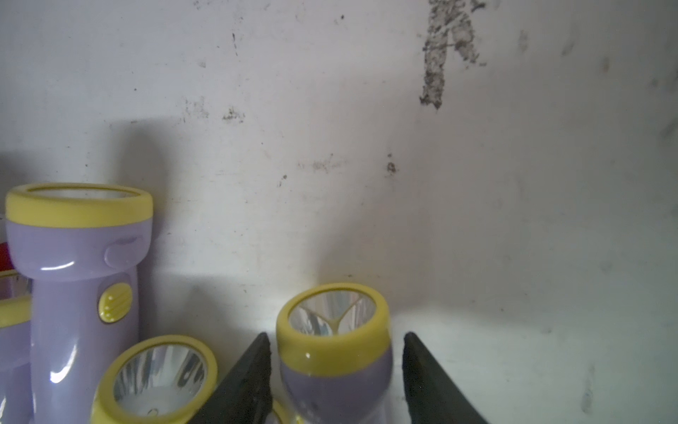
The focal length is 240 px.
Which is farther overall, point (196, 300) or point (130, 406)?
point (196, 300)

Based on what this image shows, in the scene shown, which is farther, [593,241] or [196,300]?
[196,300]

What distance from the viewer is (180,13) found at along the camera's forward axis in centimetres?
12.2

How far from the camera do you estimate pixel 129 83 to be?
0.421 feet

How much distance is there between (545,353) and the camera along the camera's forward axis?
0.11 m

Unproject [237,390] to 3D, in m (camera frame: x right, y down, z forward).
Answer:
(-0.028, 0.047, 0.067)

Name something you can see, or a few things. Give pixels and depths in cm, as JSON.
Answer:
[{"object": "lilac flashlight", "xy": [336, 383], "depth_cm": 7.7}]

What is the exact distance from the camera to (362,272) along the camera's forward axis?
0.388 ft

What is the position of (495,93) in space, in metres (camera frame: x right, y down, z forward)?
(0.071, -0.048, 0.105)

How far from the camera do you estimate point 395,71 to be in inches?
4.35

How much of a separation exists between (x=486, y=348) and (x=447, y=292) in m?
0.03

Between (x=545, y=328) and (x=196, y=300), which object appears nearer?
(x=545, y=328)

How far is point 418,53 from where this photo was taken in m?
0.11

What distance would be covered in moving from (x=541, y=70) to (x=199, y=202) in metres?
0.17

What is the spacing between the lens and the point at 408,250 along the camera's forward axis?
115 mm

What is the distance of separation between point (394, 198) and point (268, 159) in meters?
0.07

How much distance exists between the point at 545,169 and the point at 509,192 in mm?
17

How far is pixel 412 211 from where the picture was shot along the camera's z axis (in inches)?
4.46
